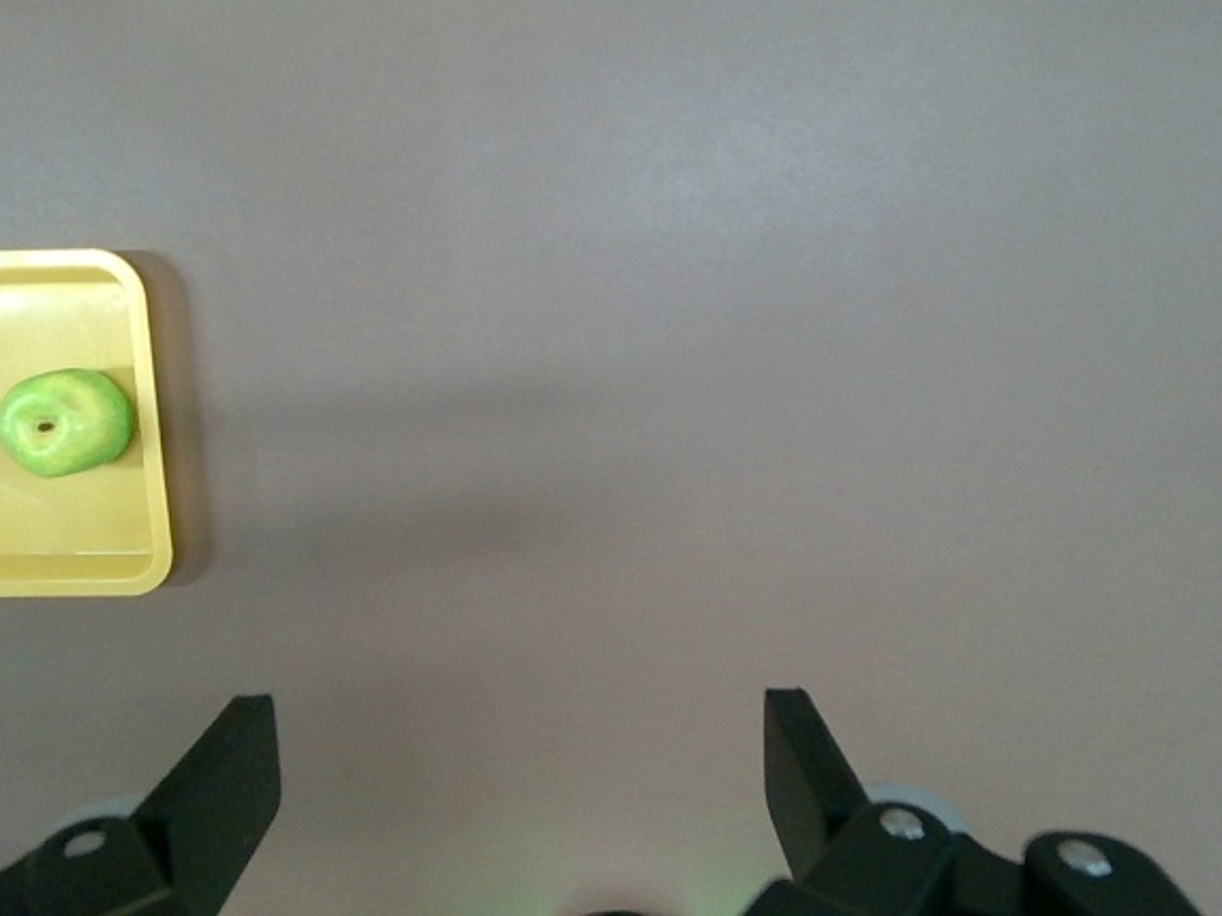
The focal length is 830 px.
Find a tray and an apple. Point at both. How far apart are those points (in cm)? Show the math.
Tray: pixel (16, 574), depth ≈ 64.5 cm
Apple: pixel (65, 422), depth ≈ 57.4 cm
Offset across the image ≈ 14.7 cm
Depth offset = 64.5 - 57.4 = 7.1 cm
Distance = √(offset across the image² + depth offset²) = √(14.7² + 7.1²) = 16.3 cm
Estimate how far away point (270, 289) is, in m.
0.62
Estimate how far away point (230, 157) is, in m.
0.60
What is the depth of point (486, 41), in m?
0.58
